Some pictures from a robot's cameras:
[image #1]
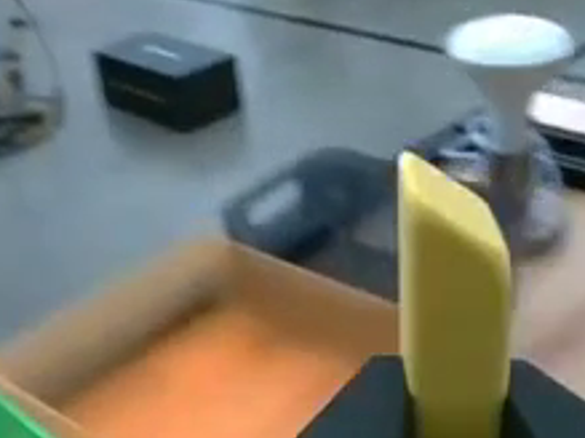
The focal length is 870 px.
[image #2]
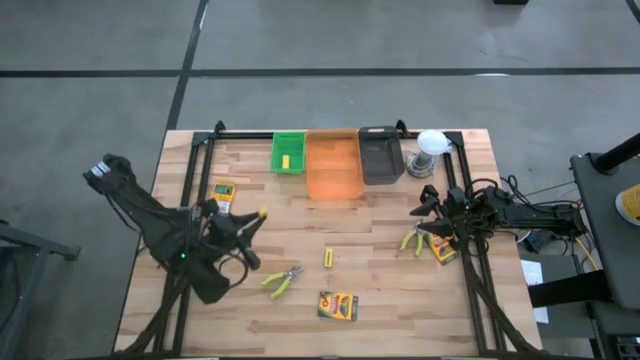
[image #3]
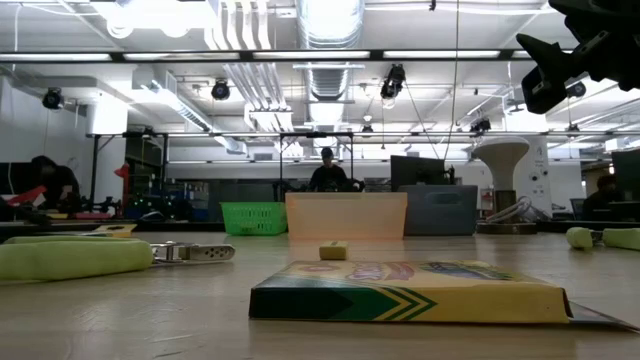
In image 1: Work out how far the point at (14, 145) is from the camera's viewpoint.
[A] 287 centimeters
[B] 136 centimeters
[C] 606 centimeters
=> A
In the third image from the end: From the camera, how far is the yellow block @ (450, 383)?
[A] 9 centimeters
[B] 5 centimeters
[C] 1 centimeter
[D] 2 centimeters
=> A
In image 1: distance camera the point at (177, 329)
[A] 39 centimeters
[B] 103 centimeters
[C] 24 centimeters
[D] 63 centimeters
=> D
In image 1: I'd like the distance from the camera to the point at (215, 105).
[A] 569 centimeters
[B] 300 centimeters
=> B
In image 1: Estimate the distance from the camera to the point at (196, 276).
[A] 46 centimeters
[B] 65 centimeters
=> B
